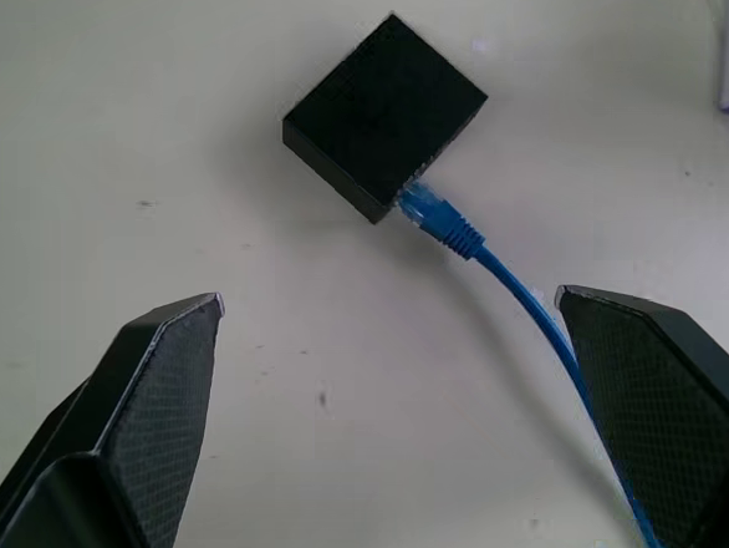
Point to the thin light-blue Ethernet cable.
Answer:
[520,294]

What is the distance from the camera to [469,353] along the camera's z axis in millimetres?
174

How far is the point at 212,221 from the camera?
168 millimetres

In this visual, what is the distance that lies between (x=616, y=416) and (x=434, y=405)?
90 millimetres

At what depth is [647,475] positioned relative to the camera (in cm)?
7.5

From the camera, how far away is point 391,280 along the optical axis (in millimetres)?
174

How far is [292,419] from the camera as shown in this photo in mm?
159

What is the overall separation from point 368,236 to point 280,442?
3.00 inches

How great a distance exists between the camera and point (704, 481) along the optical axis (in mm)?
64

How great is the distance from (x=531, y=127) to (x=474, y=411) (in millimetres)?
111

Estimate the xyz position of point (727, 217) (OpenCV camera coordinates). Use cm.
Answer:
(14.8, -2.3, 20.3)

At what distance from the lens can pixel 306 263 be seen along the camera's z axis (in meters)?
0.171

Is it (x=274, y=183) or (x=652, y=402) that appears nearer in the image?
(x=652, y=402)

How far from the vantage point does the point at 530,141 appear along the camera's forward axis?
0.632 ft

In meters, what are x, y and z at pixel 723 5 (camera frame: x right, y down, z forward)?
(0.158, -0.118, 0.220)

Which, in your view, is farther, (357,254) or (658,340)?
(357,254)

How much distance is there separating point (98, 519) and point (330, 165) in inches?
4.87
